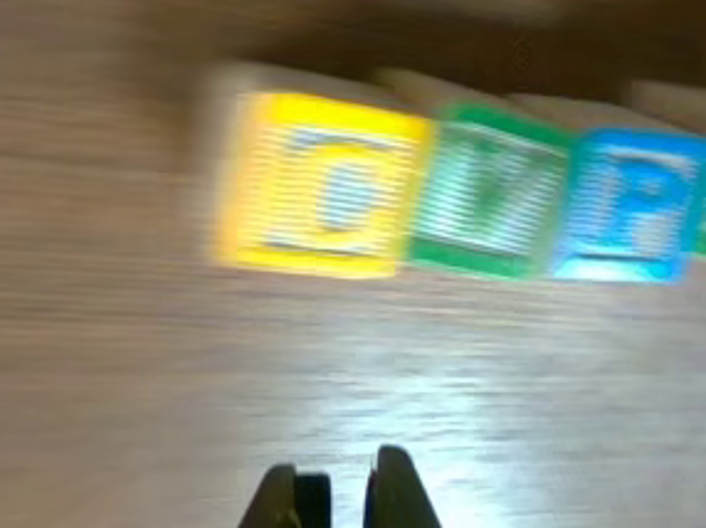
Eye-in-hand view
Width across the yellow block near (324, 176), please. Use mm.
30
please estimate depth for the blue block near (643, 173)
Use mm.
142
